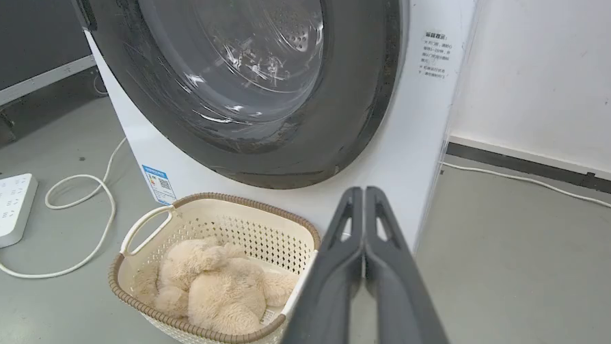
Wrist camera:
Query: So which is further, the surface at <48, 67> or the surface at <445, 9>?
Result: The surface at <48, 67> is more distant.
Query: So which is further, the surface at <6, 78> or the surface at <488, 44>?
Result: The surface at <6, 78> is more distant.
Query: So which is further, the surface at <213, 262> or the surface at <522, 200>?
Result: The surface at <522, 200> is more distant.
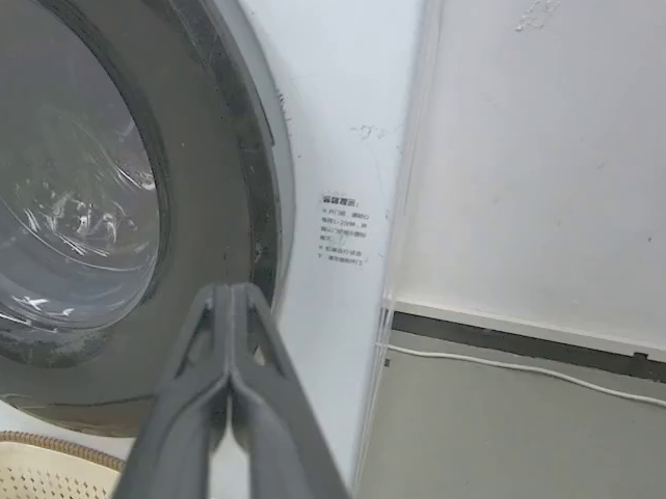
Query: So which is further, the surface at <149, 188> or the surface at <312, 119>?
Result: The surface at <149, 188> is more distant.
Query: So which is further, the surface at <339, 25> or the surface at <34, 373>?
Result: The surface at <34, 373> is more distant.
Query: So which is further, the surface at <70, 247> or the surface at <642, 177>?
Result: The surface at <642, 177> is more distant.
